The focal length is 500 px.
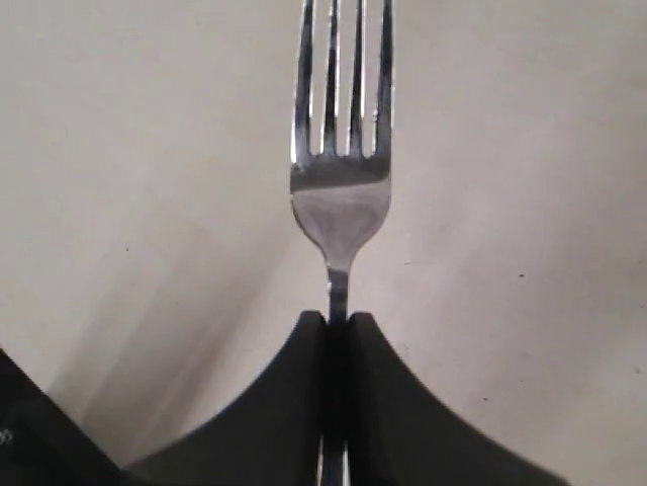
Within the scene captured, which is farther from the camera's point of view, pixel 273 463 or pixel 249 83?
pixel 249 83

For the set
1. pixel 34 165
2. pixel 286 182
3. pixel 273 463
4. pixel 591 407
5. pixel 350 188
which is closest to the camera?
pixel 273 463

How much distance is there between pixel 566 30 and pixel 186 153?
23.0cm

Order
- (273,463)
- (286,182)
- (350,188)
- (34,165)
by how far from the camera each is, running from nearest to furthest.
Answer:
(273,463) → (350,188) → (286,182) → (34,165)

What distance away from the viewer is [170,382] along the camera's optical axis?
316 millimetres

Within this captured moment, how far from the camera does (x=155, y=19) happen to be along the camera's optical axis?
339 mm

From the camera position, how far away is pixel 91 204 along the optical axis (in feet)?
1.130

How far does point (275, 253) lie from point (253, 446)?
23.7cm

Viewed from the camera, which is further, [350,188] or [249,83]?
[249,83]

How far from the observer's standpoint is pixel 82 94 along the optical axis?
35.4cm

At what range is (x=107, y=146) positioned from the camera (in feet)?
1.129

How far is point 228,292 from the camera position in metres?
0.308

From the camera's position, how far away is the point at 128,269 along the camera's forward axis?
0.331 m

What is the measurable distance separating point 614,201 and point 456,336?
0.336 feet

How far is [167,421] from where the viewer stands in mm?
315

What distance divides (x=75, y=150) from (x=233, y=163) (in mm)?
124

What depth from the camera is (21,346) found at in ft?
1.162

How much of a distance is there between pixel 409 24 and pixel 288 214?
0.423ft

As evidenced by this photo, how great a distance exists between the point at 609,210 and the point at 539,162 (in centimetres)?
4.0

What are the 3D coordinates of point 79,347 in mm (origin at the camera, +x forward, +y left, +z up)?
(339, 164, -84)

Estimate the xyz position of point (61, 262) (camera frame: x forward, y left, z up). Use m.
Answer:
(0.349, 0.181, -0.027)

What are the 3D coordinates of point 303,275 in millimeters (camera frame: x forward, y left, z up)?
(294, 11, -31)

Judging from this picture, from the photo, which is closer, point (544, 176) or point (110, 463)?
point (544, 176)
